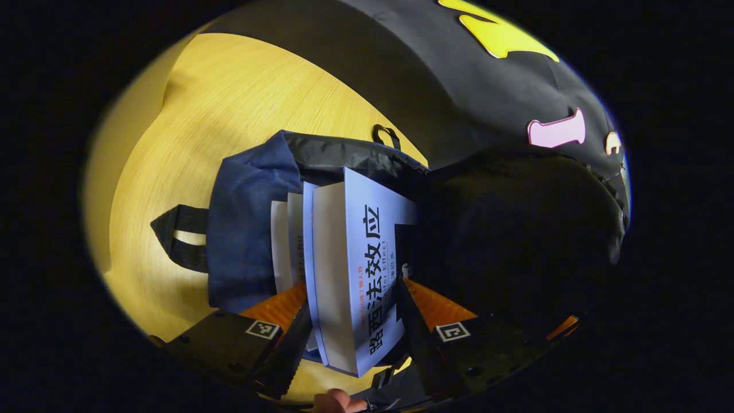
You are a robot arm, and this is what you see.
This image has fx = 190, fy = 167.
<question>How much farther off is point [344, 96] than the blue book located at [358, 269]? Answer in a sentence.</question>
<answer>Point [344, 96] is 218 millimeters farther back.</answer>
<question>Point [286, 80] vs point [235, 120]: is the first one farther from the camera?</question>
<answer>Yes.</answer>
<question>Measure the blue book located at [358, 269] to point [267, 186], straight line. Tell me briefly.</question>
<answer>Somewhere around 115 millimeters.</answer>
<question>camera to point [280, 209] distance pls
Answer in a sentence.</question>
<answer>The camera is 135 millimeters from point [280, 209].</answer>
<question>Estimate, in the real 3D scene, the distance from point [344, 96] to point [235, 120]. Tell me briefly.</question>
<answer>Close to 248 millimeters.</answer>
<question>Compute the depth of point [267, 186] in camera coordinates. Answer in a sentence.</question>
<answer>The depth is 144 millimeters.</answer>
